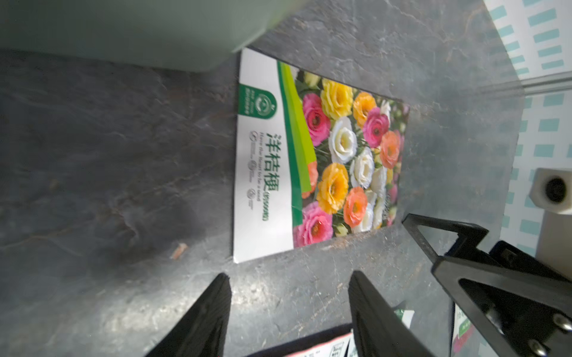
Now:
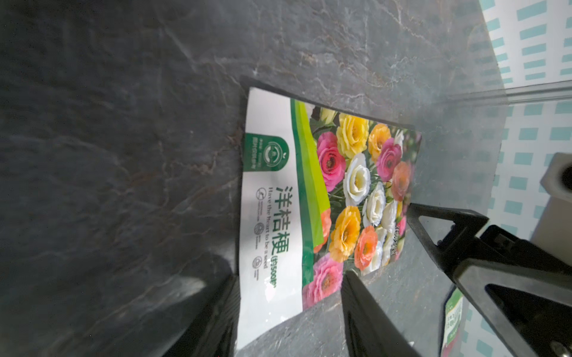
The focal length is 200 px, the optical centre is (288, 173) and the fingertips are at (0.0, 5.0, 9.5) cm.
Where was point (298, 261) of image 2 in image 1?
[288, 202]
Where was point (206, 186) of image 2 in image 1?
[219, 111]
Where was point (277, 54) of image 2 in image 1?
[272, 19]
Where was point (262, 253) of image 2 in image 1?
[255, 187]
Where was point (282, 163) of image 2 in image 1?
[271, 113]
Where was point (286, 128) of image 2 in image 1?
[274, 85]
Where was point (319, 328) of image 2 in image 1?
[314, 263]
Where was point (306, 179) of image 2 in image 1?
[293, 131]
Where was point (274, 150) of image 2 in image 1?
[264, 102]
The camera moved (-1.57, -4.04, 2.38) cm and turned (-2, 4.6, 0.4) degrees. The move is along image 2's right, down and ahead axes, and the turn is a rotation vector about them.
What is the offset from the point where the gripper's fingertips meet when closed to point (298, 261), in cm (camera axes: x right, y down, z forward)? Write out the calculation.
Match in image 1: (288, 202)
Lens distortion: small
With the camera's turn undone = (288, 202) rotated by (2, -4.6, -0.4) degrees = (272, 195)
Parallax in y = 195 − 261 = -66 px
Pixels from centre = 195 − 173 = 22 px
Depth = (focal length × move down − pixels from centre × move ahead) ÷ parallax = (200 × (-4.04) − 22 × 2.38) ÷ (-66) = (-808 − 52.36) ÷ (-66) = -860.36 ÷ (-66) = 13.0 cm
Right of the camera ≈ 0.7 cm
Down from the camera ≈ 5.3 cm
Offset = (right, down, depth) − fingertips = (0.7, 5.3, 13.0) − (0.0, 5.0, 9.5) = (0.7, 0.3, 3.5) cm
Between the fingers? no
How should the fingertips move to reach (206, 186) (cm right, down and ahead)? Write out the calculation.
Match in image 1: (219, 111)
Lens distortion: small
With the camera's turn undone = (219, 111) rotated by (2, -4.6, -0.4) degrees = (199, 102)
Parallax in y = 102 − 186 = -84 px
Pixels from centre = 102 − 173 = -71 px
Depth = (focal length × move down − pixels from centre × move ahead) ÷ parallax = (200 × (-4.04) − (-71) × 2.38) ÷ (-84) = (-808 − (-168.98)) ÷ (-84) = -639.02 ÷ (-84) = 7.6 cm
Right of the camera = (x − centre x) × depth ÷ focal length = (206 − 288) × 7.6 ÷ 200 = -3.1 cm
Down from the camera = (y − centre y) × depth ÷ focal length = (186 − 173) × 7.6 ÷ 200 = 0.5 cm
Offset = (right, down, depth) − fingertips = (-3.1, 0.5, 7.6) − (0.0, 5.0, 9.5) = (-3.1, -4.5, -1.9) cm
Between the fingers? no
